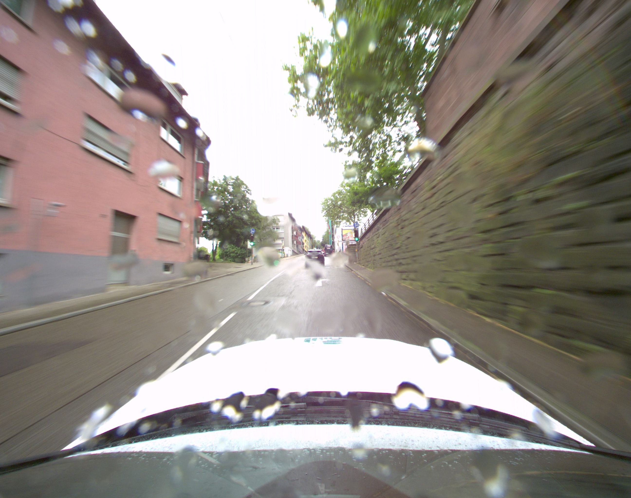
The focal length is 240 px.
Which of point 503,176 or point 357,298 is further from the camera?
point 357,298

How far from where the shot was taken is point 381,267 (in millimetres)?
13578

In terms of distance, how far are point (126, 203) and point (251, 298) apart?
7944 millimetres

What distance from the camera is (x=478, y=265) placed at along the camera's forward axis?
16.7 feet

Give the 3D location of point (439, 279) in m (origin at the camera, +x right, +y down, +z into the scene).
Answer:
(3.36, 0.87, 6.63)

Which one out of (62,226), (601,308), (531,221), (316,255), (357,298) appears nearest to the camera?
(601,308)

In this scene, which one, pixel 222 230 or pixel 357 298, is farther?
pixel 222 230

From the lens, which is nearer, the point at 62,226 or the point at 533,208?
the point at 533,208

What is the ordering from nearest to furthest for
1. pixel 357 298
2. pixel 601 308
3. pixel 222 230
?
pixel 601 308 < pixel 357 298 < pixel 222 230

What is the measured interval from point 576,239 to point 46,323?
10.7 m

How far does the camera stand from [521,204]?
165 inches

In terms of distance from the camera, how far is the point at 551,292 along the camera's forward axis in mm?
3427

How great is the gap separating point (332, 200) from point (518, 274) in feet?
76.9

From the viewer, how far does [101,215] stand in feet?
30.4

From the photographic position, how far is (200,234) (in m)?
22.4

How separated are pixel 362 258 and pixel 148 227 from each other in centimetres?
1498

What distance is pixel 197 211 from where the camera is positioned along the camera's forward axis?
52.1ft

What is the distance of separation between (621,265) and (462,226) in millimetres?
3368

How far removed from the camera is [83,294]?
28.0ft

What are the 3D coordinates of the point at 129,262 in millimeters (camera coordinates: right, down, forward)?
(-8764, 682, 10873)

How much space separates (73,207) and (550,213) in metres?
13.1

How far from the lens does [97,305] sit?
7183 millimetres

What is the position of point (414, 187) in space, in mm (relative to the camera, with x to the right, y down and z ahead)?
(3908, -2445, 9739)
